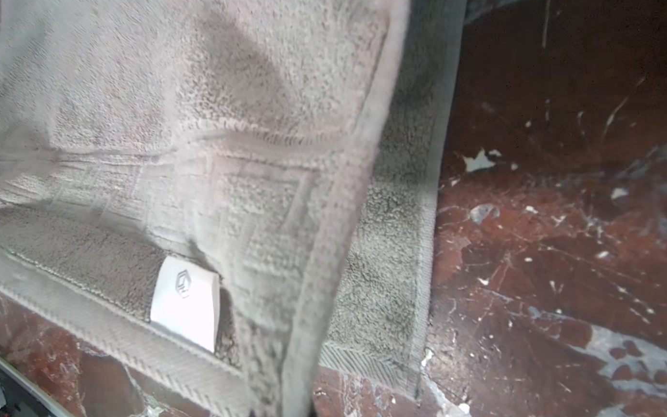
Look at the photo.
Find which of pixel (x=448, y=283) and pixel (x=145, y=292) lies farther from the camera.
pixel (x=448, y=283)

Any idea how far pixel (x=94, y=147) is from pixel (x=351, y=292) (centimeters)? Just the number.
16.8

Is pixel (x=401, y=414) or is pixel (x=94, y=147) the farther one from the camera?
pixel (x=401, y=414)

